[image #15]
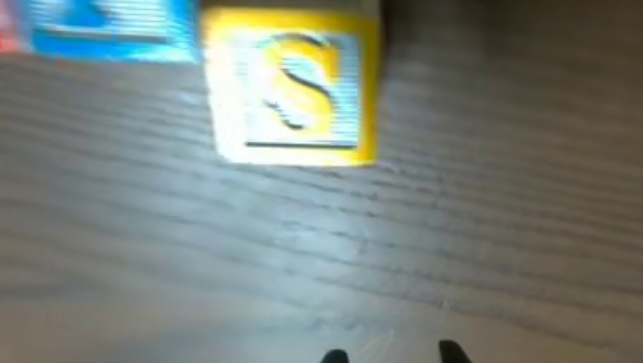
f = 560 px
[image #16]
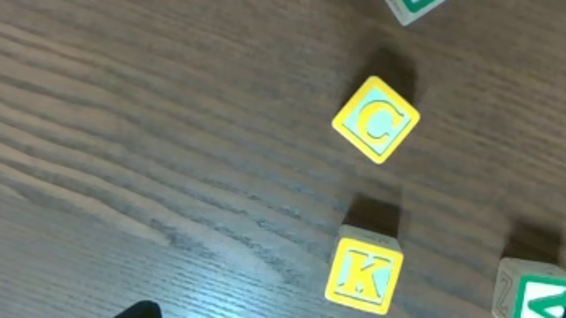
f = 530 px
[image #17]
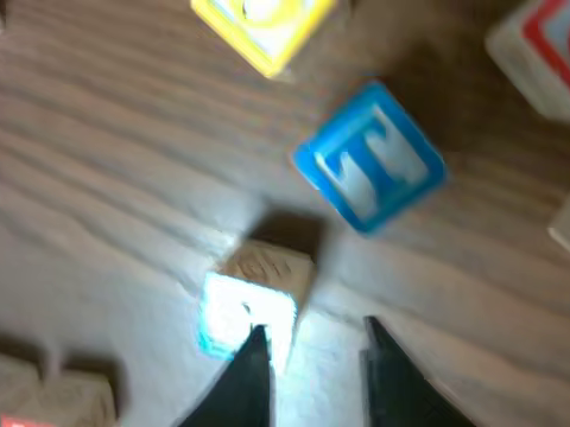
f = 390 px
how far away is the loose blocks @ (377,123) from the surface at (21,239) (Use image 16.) 7.5 in
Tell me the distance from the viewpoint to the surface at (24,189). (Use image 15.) 6.1 in
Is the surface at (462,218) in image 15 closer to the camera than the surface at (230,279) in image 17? no
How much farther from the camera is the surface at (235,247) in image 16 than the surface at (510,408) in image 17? 5.1 in
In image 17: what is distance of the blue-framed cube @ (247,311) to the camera 4.8 in
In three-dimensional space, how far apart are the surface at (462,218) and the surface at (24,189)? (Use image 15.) 4.6 in
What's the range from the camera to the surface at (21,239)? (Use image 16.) 11.2 in
